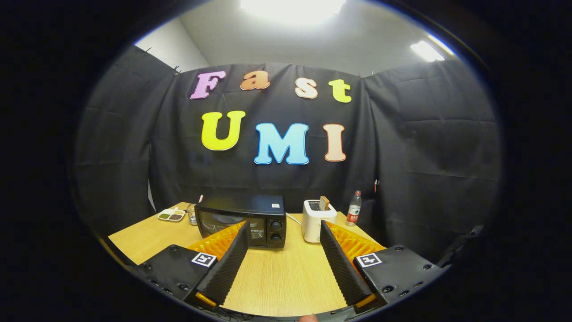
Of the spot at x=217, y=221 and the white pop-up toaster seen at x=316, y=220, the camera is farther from the white pop-up toaster seen at x=316, y=220.
